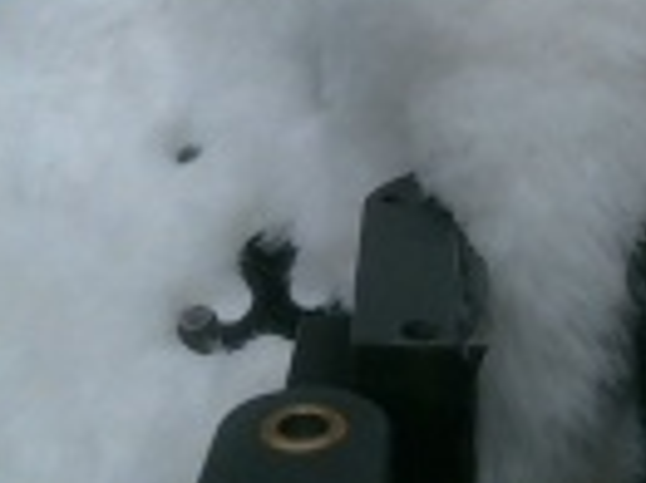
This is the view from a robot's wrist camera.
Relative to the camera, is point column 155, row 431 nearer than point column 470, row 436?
No

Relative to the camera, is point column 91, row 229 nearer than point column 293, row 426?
No

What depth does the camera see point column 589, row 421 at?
8.7 centimetres

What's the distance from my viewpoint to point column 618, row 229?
9.0 centimetres

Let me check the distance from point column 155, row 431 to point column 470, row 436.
5.4 centimetres

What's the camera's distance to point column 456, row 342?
7.6 centimetres

